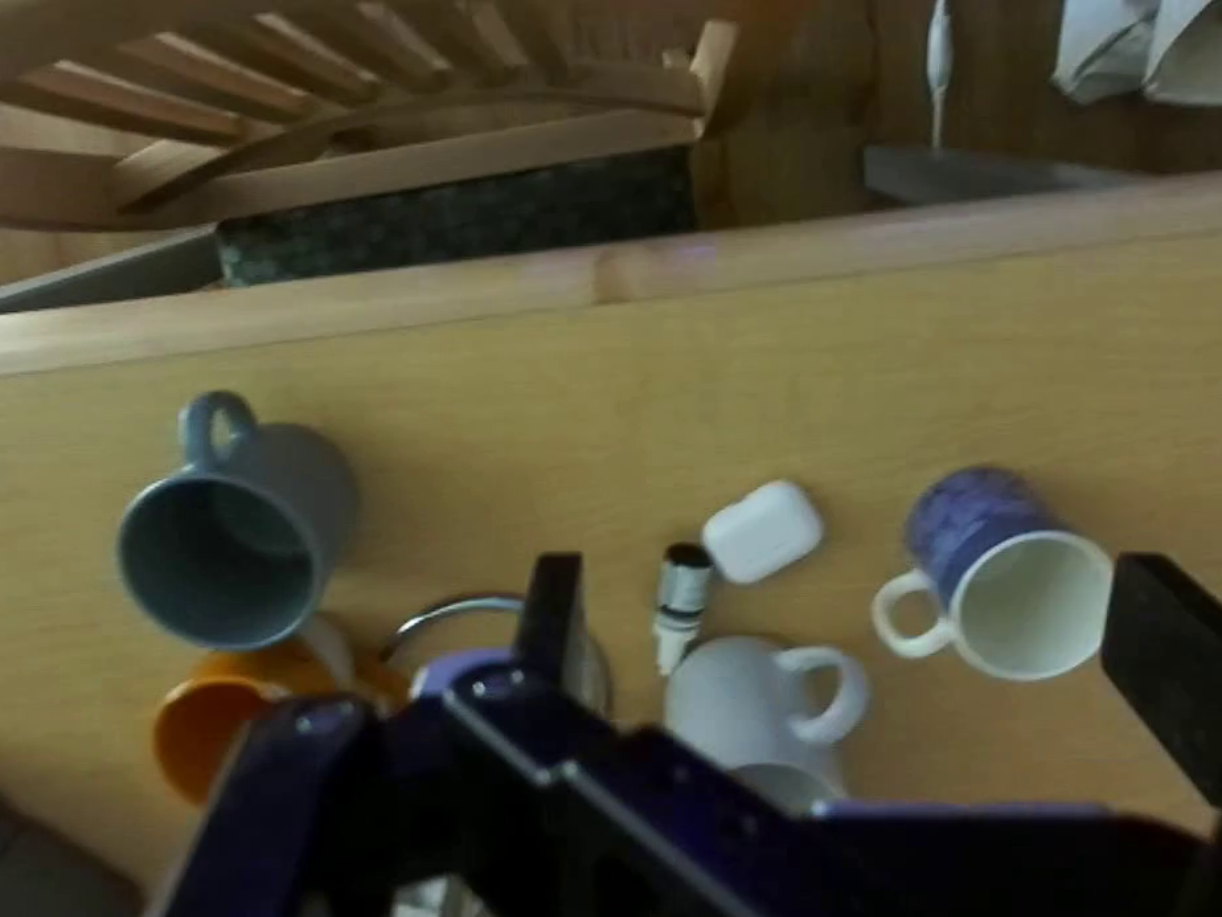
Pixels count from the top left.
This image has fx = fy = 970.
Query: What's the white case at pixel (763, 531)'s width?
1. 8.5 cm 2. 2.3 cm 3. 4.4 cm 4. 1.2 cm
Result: 3
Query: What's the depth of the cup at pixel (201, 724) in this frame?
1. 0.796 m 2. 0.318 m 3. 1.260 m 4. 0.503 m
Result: 4
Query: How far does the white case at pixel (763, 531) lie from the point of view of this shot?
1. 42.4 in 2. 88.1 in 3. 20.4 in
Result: 3
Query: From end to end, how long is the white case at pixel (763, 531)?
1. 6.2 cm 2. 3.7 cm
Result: 1
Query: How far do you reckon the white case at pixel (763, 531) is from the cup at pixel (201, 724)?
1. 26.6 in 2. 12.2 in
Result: 2
